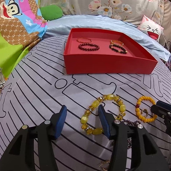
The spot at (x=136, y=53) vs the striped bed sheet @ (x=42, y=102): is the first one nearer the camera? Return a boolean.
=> false
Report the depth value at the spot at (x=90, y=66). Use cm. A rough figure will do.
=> 15 cm
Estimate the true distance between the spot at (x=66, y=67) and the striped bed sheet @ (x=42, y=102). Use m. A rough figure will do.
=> 0.08 m
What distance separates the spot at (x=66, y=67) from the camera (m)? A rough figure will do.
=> 0.15 m
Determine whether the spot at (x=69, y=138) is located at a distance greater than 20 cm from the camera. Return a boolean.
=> false
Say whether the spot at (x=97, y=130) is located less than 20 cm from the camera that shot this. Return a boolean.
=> true
